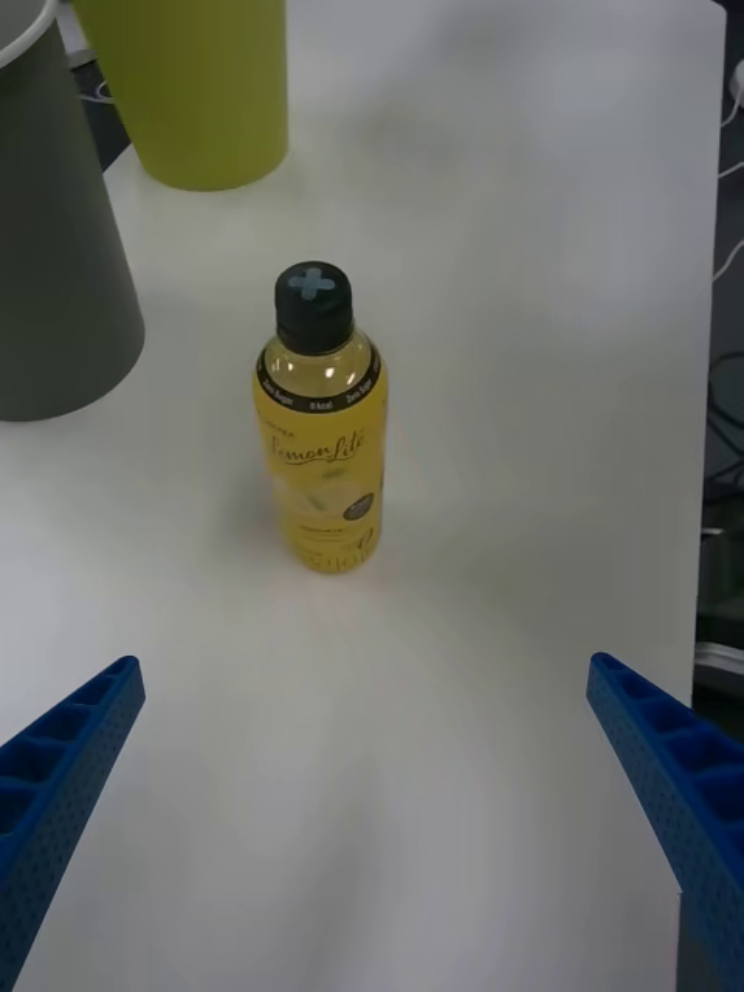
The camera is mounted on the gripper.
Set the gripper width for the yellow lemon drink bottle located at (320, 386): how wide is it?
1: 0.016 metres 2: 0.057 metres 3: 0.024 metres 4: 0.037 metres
2
